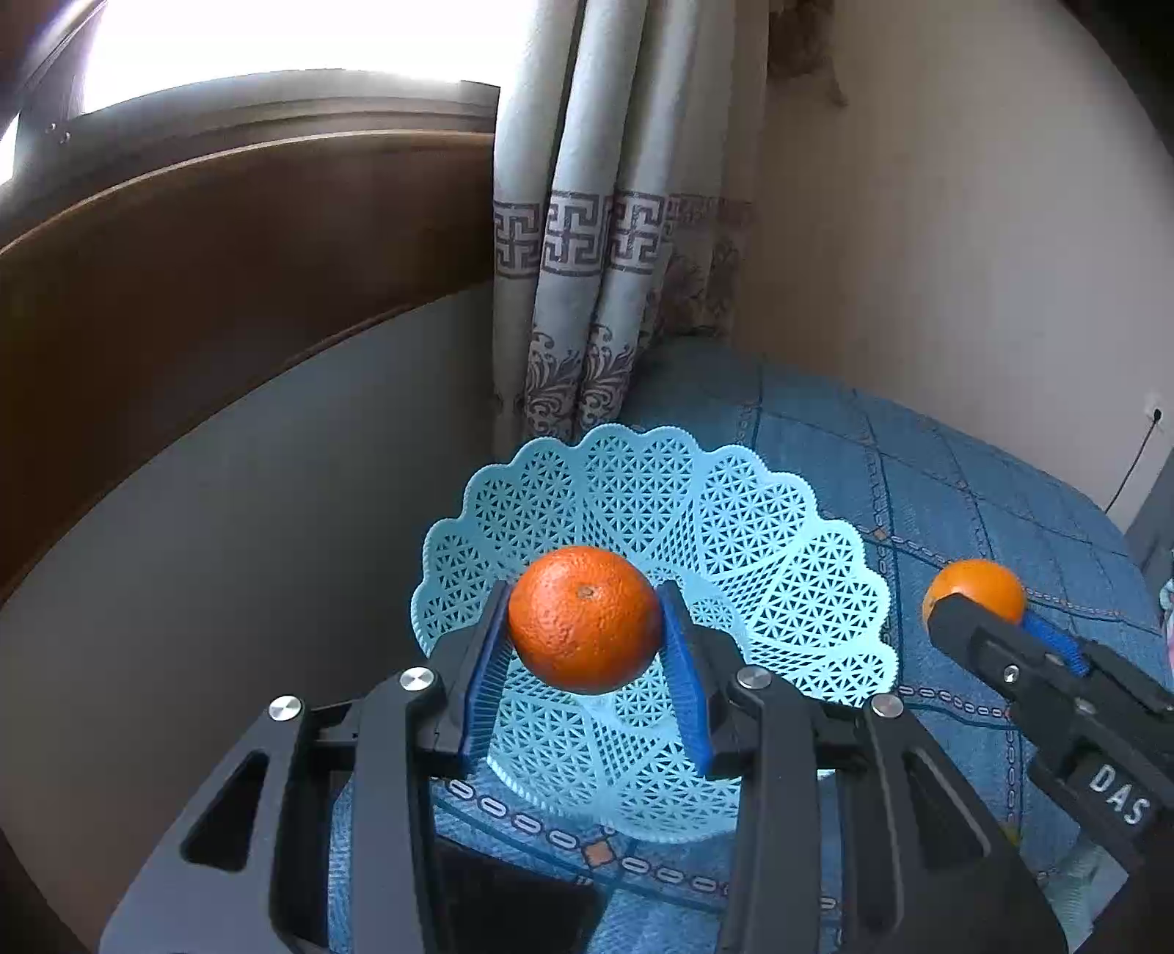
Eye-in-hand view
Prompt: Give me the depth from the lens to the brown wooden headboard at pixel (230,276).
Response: approximately 13.7 cm

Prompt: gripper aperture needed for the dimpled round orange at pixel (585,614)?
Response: approximately 3.5 cm

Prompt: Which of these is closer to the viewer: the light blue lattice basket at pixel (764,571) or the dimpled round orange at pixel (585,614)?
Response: the dimpled round orange

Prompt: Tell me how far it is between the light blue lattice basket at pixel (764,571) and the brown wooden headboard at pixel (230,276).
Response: approximately 30.8 cm

